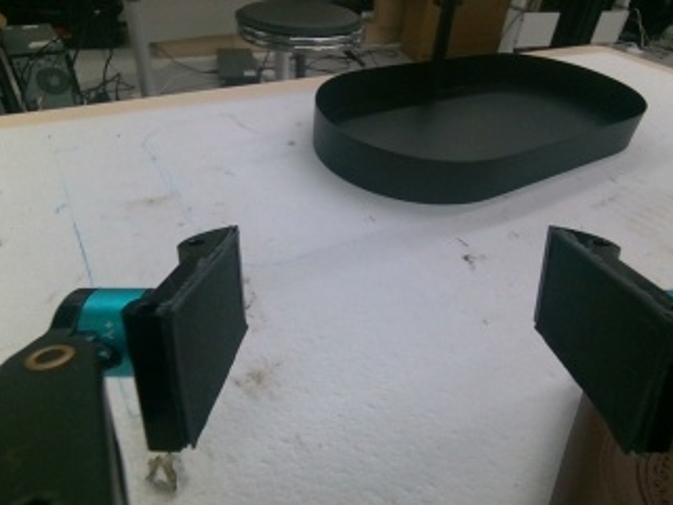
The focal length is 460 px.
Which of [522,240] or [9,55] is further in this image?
[9,55]

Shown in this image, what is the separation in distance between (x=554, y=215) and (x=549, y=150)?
0.047m

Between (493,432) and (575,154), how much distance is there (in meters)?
0.232

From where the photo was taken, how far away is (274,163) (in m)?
0.303

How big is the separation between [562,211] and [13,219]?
1.025 feet

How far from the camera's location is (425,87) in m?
0.404

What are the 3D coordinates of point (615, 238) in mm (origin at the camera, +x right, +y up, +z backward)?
(165, 8, -263)

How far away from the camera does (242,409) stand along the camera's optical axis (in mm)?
165

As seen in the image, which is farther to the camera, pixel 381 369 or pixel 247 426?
pixel 381 369

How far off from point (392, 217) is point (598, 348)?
0.186 metres

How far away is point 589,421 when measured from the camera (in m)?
0.158

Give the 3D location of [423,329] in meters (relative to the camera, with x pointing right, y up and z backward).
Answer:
(0.039, -0.034, -0.200)

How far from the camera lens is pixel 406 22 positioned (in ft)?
8.766

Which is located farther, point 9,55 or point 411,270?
point 9,55

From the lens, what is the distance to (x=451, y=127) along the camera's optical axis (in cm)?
36.8

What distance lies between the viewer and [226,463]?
15.0 centimetres

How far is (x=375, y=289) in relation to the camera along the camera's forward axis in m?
0.218
